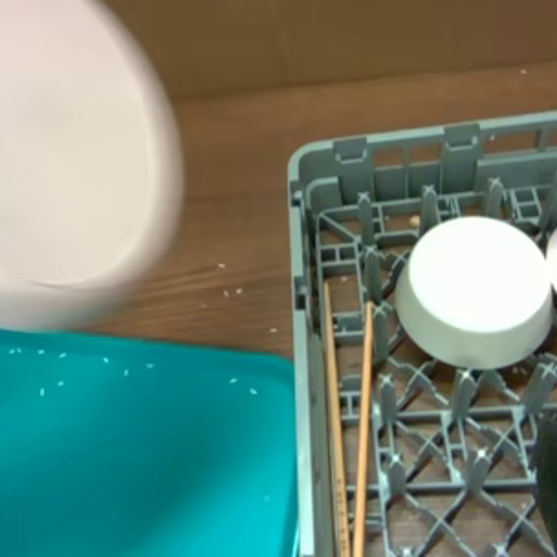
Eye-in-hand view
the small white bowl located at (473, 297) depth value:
42.2 cm
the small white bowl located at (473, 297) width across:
10.7 cm
